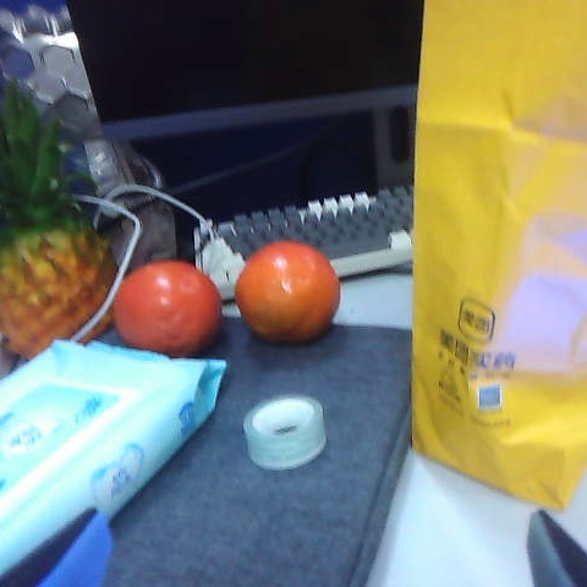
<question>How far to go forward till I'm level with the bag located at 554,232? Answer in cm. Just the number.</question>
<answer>14.9</answer>
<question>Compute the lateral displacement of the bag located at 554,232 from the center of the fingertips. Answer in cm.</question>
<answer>8.4 right</answer>
